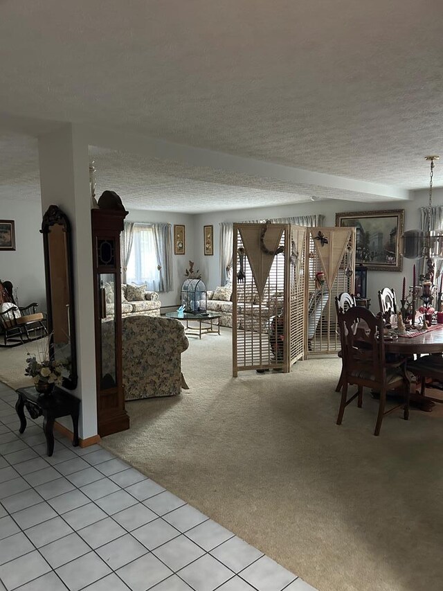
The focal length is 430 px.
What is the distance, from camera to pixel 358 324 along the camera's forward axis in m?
4.06

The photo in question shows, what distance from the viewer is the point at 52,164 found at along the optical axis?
352cm

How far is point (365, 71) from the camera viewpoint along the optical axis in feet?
7.41

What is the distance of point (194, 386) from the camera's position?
5164 millimetres

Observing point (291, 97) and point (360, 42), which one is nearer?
point (360, 42)

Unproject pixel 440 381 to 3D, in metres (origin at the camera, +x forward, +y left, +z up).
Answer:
(4.31, -2.17, -0.85)

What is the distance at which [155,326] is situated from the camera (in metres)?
4.56

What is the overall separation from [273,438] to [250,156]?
2.73m

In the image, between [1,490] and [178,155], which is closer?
[1,490]

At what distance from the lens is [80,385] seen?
11.5 ft

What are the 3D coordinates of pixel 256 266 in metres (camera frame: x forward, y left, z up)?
(5.55, -0.45, 0.37)

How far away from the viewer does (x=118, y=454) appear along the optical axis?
11.2ft

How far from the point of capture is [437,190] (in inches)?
266

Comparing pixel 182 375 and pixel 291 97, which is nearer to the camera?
pixel 291 97

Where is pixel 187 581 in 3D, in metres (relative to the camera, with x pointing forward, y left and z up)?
(2.11, 0.16, -1.39)

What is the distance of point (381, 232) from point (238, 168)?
13.1ft

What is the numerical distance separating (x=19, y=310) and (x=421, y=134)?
6.69 metres

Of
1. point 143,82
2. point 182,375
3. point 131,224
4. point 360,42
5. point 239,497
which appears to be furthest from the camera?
point 131,224

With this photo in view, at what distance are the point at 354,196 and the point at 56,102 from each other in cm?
479

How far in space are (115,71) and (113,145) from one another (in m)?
1.26

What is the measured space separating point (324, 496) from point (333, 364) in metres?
3.37

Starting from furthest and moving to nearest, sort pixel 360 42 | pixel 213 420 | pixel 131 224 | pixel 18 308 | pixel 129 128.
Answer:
pixel 131 224, pixel 18 308, pixel 213 420, pixel 129 128, pixel 360 42

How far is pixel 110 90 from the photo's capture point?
253cm
